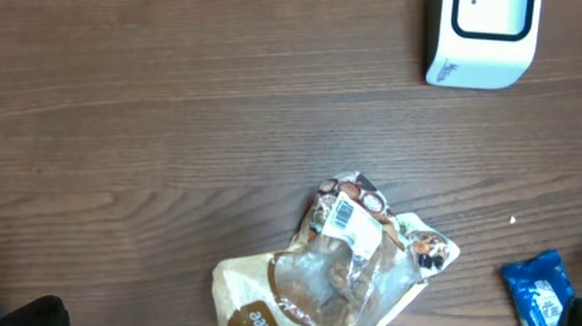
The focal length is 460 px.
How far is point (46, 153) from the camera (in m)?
0.441
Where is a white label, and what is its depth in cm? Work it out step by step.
Pixel: (349, 226)
Opposite edges: (345, 240), (365, 209)
Apparent size = sqrt((365 - 345)^2 + (240 - 209)^2) = 37 px
Physical size: about 3.2 cm
Distance = focal length * physical size / apparent size = 460 * 3.2 / 37 = 39.8 cm
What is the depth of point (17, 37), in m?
0.464
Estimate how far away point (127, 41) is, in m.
0.467
